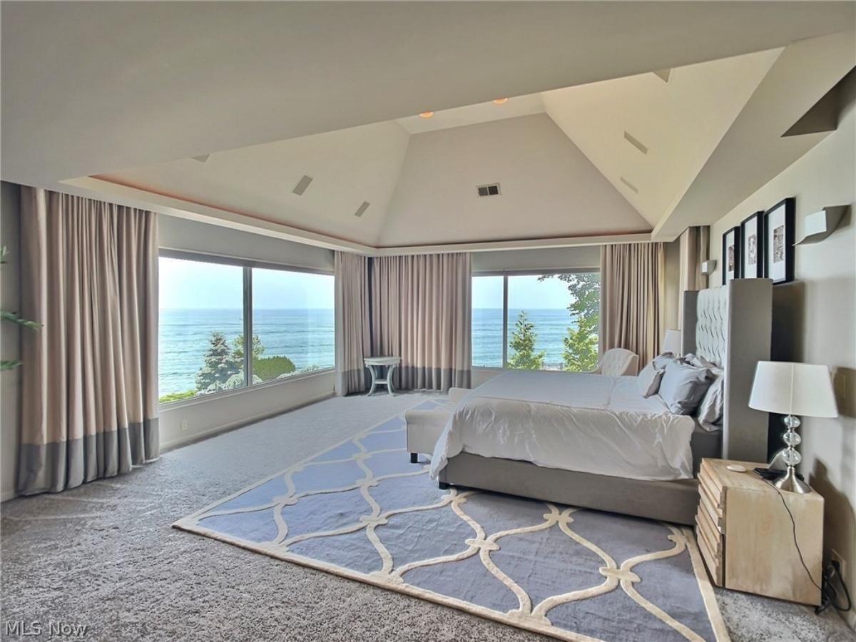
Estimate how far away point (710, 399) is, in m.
2.537
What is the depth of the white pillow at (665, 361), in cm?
370.9
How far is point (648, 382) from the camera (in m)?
3.518
